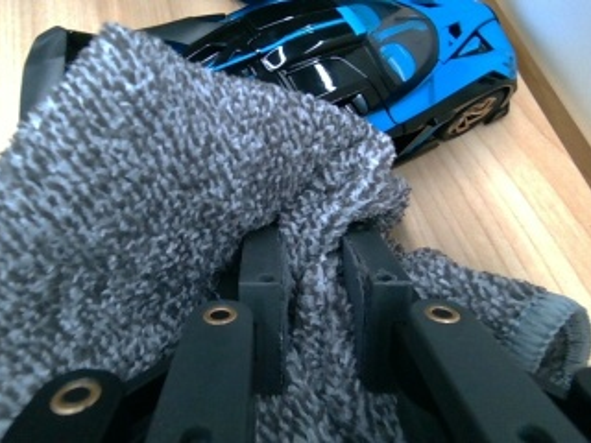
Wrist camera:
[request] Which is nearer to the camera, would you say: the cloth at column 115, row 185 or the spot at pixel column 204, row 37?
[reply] The cloth at column 115, row 185 sits closer.
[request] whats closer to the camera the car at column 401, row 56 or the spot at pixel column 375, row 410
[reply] That would be the spot at pixel column 375, row 410.
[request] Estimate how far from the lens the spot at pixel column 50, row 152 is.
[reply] That's 6 centimeters.
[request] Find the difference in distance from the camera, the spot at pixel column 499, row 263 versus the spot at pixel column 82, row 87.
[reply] It's 6 centimeters farther away.
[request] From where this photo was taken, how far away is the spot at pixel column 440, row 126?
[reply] 13 centimeters.
